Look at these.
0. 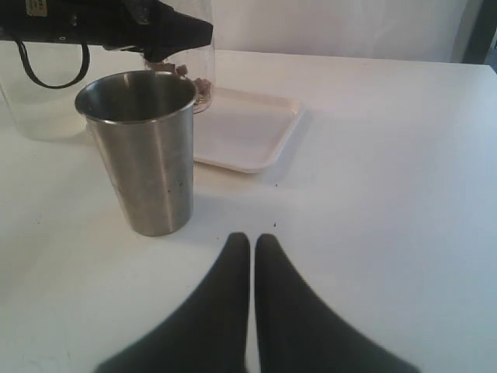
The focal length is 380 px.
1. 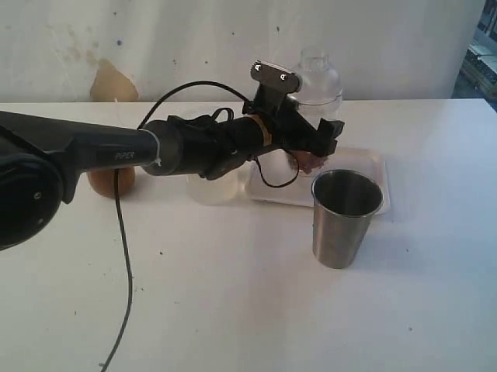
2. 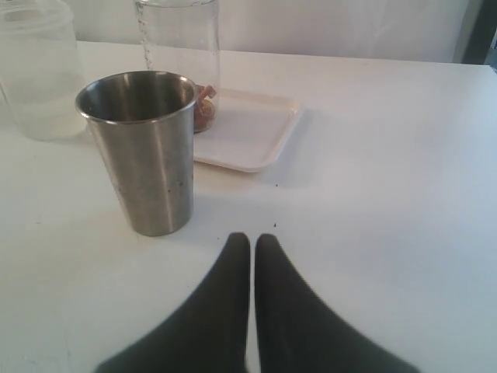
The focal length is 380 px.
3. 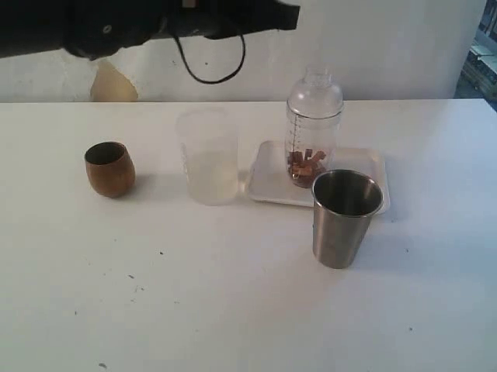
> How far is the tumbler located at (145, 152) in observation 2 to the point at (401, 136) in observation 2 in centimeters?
32.8cm
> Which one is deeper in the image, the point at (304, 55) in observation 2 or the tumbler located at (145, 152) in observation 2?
the point at (304, 55) in observation 2
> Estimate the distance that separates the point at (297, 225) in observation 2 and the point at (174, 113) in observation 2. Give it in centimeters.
15.4cm
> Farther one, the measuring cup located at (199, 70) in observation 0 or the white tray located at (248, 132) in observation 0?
the white tray
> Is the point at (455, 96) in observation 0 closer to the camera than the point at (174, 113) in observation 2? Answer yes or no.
no
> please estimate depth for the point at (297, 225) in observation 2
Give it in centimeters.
34.7cm
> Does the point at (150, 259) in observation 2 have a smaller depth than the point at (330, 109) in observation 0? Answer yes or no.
yes
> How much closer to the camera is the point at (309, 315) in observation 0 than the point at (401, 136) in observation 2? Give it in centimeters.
39.5cm
